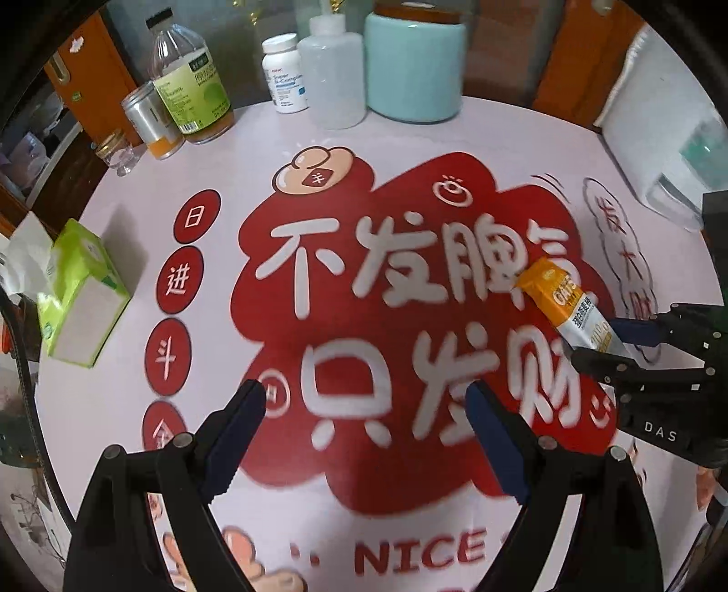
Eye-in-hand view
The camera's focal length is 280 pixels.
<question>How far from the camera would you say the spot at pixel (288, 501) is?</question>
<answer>147 millimetres</answer>
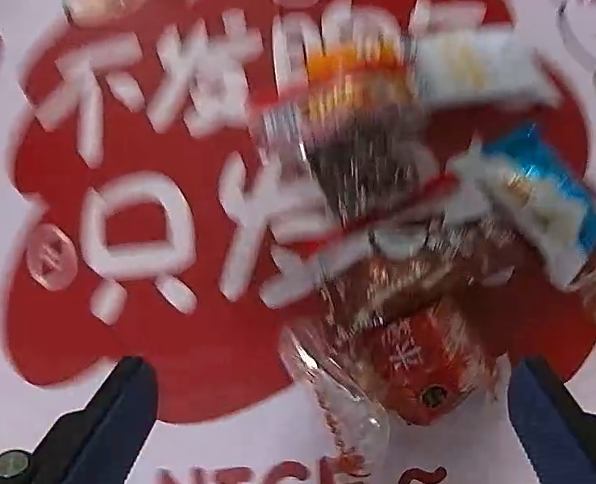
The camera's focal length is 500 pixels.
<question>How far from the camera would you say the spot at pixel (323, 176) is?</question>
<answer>211 millimetres</answer>
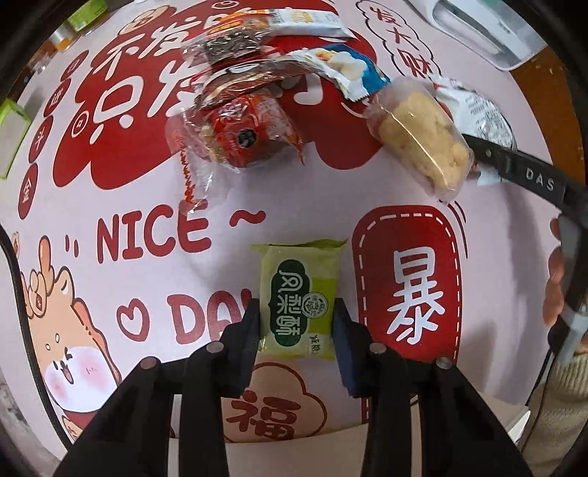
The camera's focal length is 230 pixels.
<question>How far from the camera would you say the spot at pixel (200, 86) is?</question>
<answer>124 millimetres</answer>
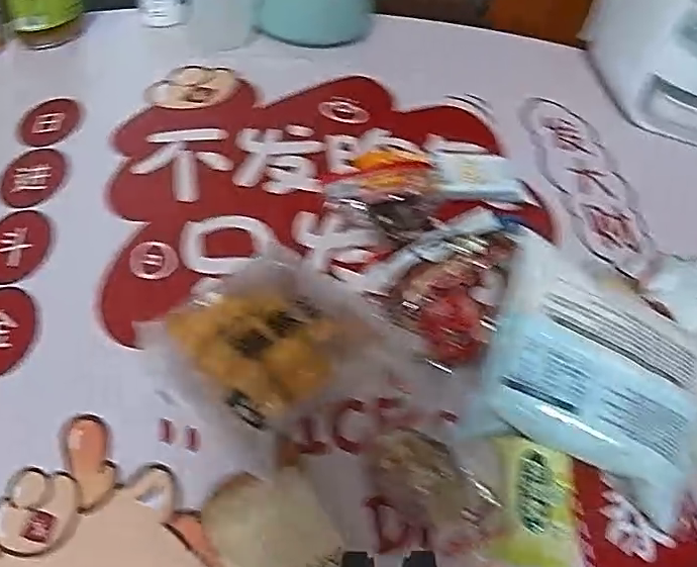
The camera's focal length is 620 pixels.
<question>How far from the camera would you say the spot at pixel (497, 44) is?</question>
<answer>629 millimetres</answer>
